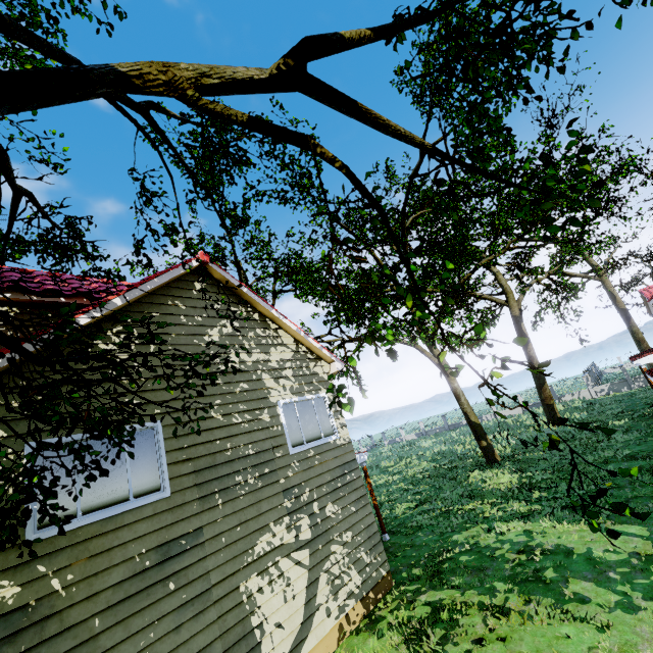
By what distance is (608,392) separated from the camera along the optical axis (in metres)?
32.4

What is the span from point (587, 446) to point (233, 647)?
17.8m

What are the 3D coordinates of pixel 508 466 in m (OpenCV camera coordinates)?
(9.60, 7.39, 17.20)

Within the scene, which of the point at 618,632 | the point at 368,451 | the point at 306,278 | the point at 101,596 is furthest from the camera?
the point at 368,451

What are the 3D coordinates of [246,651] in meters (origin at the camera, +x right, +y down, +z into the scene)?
(-1.44, 5.86, 5.89)

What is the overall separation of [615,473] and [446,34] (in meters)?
4.11

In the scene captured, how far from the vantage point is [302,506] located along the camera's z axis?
26.1ft

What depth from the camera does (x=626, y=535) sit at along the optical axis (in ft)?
26.0

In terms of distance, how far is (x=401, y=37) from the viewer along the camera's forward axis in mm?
3314

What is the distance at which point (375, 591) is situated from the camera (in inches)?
334

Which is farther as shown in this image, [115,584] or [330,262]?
[115,584]

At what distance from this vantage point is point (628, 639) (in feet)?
16.9

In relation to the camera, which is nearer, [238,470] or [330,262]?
[330,262]

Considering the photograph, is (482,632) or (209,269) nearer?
(482,632)

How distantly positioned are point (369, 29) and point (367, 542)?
34.2ft

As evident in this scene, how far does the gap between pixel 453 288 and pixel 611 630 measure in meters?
6.78

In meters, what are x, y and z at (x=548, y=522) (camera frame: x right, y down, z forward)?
(6.60, 5.84, 9.71)

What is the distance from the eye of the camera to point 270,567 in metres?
6.82

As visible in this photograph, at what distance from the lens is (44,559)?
183 inches

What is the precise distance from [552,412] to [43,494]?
2822cm

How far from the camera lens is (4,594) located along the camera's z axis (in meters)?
4.27

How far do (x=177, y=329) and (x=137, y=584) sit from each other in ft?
15.4

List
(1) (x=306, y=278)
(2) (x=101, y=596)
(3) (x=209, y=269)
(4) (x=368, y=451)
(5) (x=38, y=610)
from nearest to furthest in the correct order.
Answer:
(5) (x=38, y=610)
(2) (x=101, y=596)
(3) (x=209, y=269)
(1) (x=306, y=278)
(4) (x=368, y=451)
